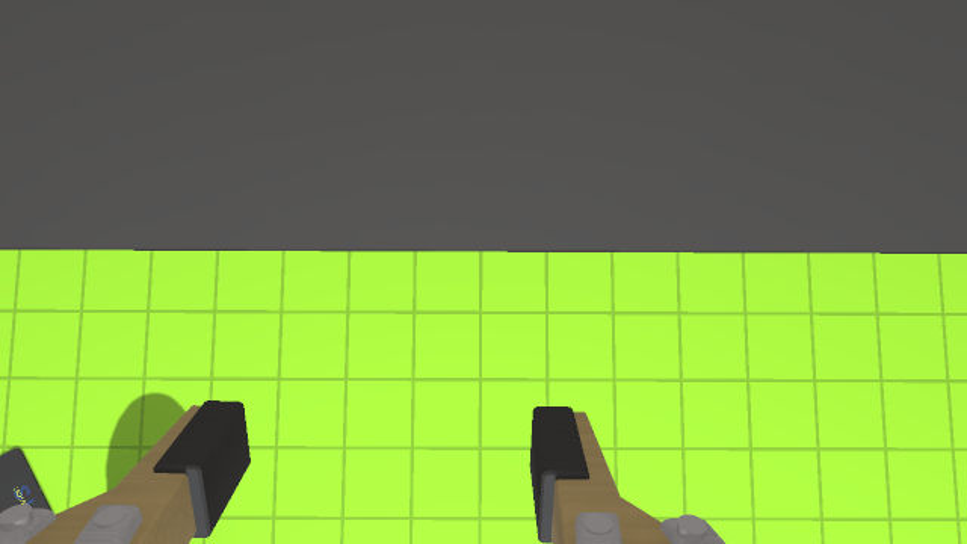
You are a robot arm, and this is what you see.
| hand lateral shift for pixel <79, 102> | Left: 16.0 centimetres. |
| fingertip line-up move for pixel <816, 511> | Right: 16.1 centimetres / down: 10.3 centimetres. |
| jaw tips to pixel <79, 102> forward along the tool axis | 17.4 centimetres. |
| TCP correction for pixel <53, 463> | Left: 16.0 centimetres / down: 8.5 centimetres. |
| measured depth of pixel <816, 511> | 26.7 centimetres. |
